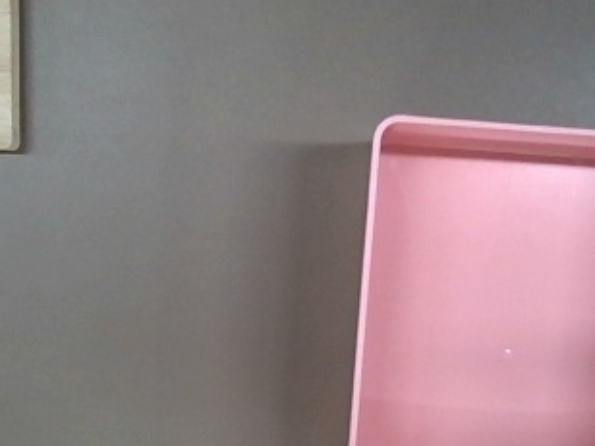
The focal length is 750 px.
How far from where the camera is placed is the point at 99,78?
54.3cm

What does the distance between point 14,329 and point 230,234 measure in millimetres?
176

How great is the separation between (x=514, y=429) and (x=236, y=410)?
0.214 m

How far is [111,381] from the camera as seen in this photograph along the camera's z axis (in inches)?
21.87

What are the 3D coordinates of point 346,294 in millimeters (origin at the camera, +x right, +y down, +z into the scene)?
(36, 54, 552)

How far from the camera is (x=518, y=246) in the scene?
1.804 feet

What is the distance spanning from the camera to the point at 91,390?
0.556 metres

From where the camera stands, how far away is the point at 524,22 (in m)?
0.541

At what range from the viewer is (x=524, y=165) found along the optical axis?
21.49 inches

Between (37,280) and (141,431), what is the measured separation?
0.137 m

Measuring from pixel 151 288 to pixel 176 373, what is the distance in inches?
2.63

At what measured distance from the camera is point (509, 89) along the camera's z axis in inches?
21.39

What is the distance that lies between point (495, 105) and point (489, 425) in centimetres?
24.0

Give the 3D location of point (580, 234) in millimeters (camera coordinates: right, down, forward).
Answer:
(209, 9, 550)

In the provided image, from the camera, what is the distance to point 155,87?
1.781ft

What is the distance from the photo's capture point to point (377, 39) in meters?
0.541

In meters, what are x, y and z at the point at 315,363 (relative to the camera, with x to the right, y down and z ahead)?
(0.014, 0.106, 0.555)

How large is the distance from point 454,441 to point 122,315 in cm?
26.9
